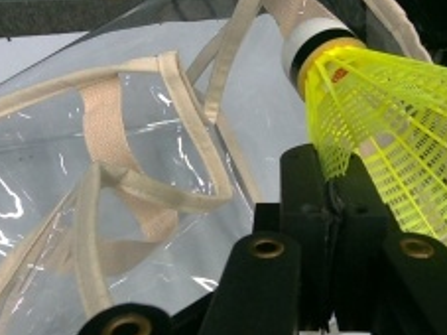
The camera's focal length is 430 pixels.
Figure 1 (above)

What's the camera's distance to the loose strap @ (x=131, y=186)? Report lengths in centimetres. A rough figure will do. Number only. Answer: 20
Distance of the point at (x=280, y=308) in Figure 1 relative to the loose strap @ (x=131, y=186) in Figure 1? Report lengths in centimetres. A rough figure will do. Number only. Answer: 15
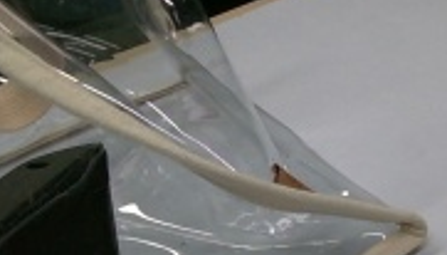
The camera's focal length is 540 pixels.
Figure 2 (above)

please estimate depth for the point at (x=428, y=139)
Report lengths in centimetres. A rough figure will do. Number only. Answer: 25
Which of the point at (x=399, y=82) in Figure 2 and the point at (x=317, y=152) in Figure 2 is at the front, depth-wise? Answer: point at (x=317, y=152) in Figure 2
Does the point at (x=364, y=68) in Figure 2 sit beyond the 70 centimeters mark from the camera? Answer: No
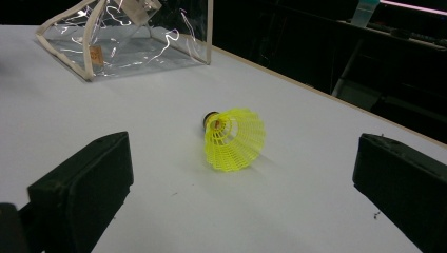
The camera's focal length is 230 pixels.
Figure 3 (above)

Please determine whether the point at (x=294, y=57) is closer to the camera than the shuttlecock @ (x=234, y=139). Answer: No
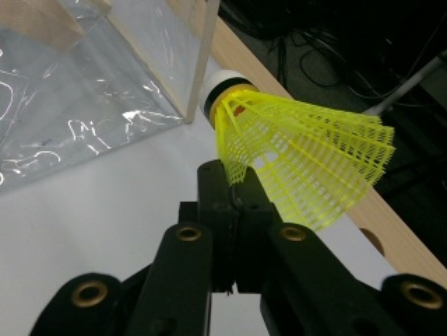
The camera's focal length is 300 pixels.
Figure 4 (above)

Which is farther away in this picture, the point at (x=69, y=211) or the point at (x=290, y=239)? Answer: point at (x=69, y=211)
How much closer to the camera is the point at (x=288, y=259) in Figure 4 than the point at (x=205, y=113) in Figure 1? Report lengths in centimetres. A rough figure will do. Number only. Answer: 22
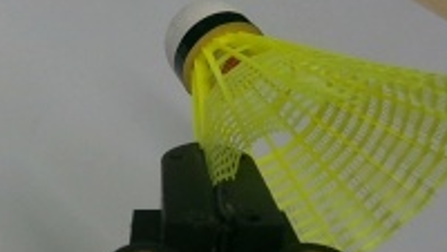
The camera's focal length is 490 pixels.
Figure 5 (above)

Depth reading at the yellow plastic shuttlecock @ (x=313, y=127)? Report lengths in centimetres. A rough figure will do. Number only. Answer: 13
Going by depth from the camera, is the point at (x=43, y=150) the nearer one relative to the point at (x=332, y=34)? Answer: Yes
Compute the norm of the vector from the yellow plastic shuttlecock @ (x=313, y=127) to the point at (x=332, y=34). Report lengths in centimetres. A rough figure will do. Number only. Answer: 22
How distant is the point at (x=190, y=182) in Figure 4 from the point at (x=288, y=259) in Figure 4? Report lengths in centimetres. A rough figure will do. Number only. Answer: 27
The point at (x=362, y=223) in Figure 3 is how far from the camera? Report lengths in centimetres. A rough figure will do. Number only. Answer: 21
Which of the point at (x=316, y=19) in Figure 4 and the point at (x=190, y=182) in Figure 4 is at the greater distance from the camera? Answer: point at (x=316, y=19) in Figure 4
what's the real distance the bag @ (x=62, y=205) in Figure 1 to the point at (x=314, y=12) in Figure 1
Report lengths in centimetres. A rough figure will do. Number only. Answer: 17
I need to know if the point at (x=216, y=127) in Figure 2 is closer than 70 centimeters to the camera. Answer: Yes
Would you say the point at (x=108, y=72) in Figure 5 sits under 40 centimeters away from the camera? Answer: Yes
